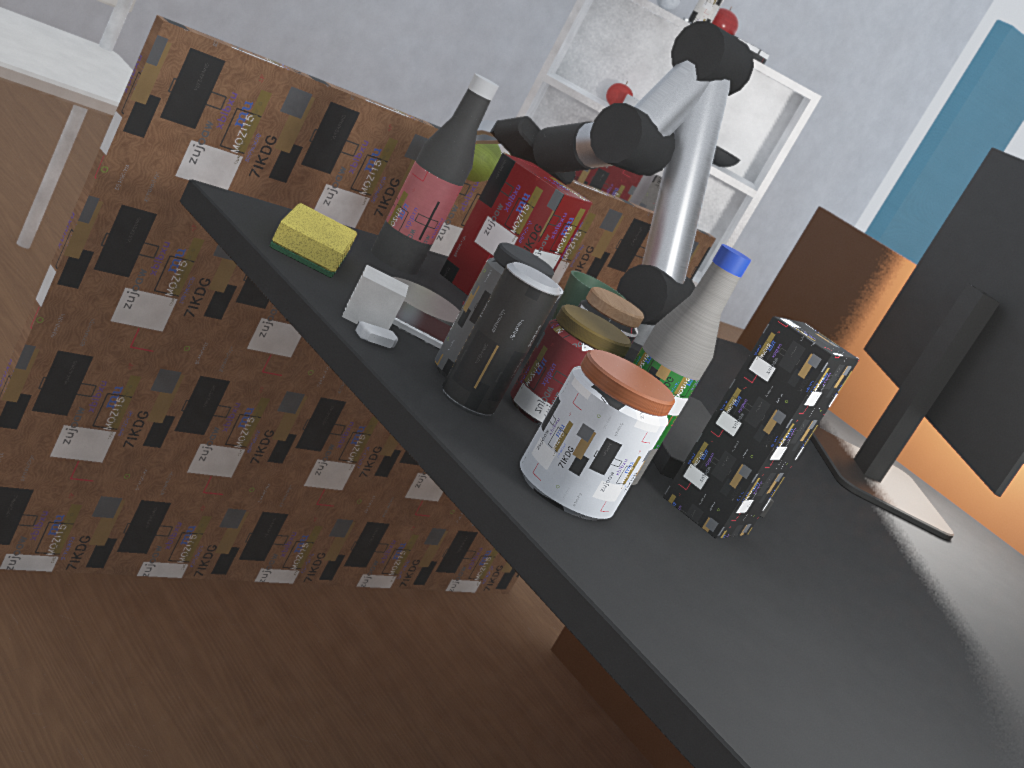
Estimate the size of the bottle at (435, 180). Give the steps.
Real size ≈ 23.1 cm
Endpoints: (392, 266), (486, 79)
Size in the image = √((486 - 392)² + (266 - 79)²) = 209 px
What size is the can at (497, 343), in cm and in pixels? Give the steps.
Real size ≈ 13.9 cm
Endpoints: (463, 409), (537, 270)
Size in the image = √((537 - 463)² + (409 - 270)²) = 157 px
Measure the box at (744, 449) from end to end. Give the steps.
Real size ≈ 20.5 cm
Endpoints: (697, 524), (819, 333)
Size in the image = √((819 - 697)² + (524 - 333)²) = 227 px
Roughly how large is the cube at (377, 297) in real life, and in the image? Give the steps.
Real size ≈ 4.9 cm
Endpoints: (365, 321), (388, 276)
Size in the image = √((388 - 365)² + (321 - 276)²) = 51 px
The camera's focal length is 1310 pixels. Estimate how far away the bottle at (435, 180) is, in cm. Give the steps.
Distance = focal length · real size / size in the image = 1310 · 23.1 / 209 = 144.8 cm
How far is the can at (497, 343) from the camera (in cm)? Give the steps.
Distance = focal length · real size / size in the image = 1310 · 13.9 / 157 = 116.0 cm
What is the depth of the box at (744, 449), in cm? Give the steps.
Distance = focal length · real size / size in the image = 1310 · 20.5 / 227 = 118.3 cm
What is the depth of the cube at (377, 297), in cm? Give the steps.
Distance = focal length · real size / size in the image = 1310 · 4.9 / 51 = 125.9 cm
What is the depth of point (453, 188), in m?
1.46
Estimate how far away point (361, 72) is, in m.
4.49
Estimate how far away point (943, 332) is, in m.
1.66
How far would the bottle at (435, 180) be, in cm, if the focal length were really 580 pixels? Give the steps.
Distance = focal length · real size / size in the image = 580 · 23.1 / 209 = 64.1 cm
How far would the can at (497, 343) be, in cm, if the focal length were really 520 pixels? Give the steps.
Distance = focal length · real size / size in the image = 520 · 13.9 / 157 = 46.0 cm
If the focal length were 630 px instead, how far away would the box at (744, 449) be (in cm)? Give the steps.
Distance = focal length · real size / size in the image = 630 · 20.5 / 227 = 56.9 cm
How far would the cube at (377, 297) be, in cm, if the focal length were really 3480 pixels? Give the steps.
Distance = focal length · real size / size in the image = 3480 · 4.9 / 51 = 334.4 cm
